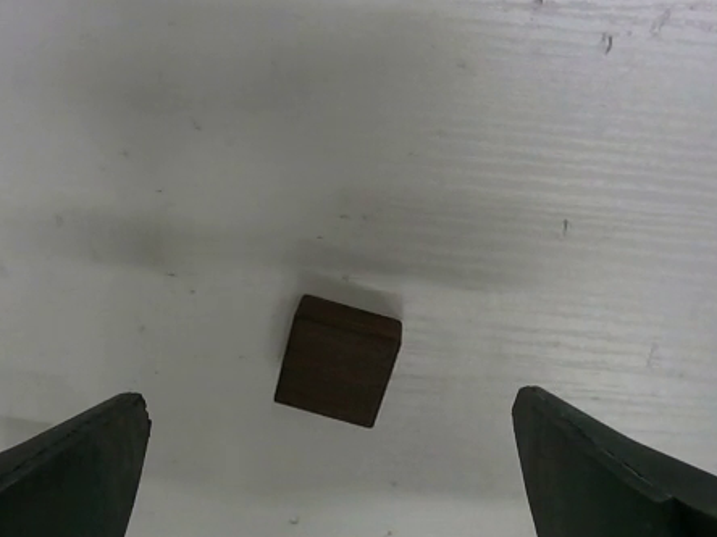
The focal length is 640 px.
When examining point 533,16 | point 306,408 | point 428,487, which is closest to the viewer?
point 533,16

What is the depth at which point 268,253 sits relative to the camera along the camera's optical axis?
0.18 meters

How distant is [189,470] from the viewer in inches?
8.11

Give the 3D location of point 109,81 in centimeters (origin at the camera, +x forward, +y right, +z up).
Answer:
(16.6, -6.4, 4.8)

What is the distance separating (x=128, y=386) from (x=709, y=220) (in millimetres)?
172

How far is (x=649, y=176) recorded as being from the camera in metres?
0.16

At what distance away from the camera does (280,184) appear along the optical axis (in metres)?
0.17

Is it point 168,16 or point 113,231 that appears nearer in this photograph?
point 168,16

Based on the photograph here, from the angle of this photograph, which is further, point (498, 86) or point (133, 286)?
point (133, 286)

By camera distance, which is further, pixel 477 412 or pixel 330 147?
pixel 477 412

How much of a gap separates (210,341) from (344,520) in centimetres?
7.7

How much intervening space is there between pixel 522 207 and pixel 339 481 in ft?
0.34

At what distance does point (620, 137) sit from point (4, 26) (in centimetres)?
15.6

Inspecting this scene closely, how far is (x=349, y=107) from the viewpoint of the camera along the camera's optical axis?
16.3cm

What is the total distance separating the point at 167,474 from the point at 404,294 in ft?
0.34

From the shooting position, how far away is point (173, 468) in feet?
0.68

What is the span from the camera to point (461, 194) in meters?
0.17

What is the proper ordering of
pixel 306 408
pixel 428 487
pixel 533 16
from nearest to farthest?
pixel 533 16 < pixel 306 408 < pixel 428 487

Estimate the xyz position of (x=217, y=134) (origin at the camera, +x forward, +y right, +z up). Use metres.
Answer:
(0.168, -0.037, 0.034)

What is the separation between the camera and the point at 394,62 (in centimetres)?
15.8

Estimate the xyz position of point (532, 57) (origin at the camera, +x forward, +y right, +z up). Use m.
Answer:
(0.156, 0.041, 0.050)

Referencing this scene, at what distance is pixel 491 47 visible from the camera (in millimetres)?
156

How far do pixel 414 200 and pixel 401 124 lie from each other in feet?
0.06
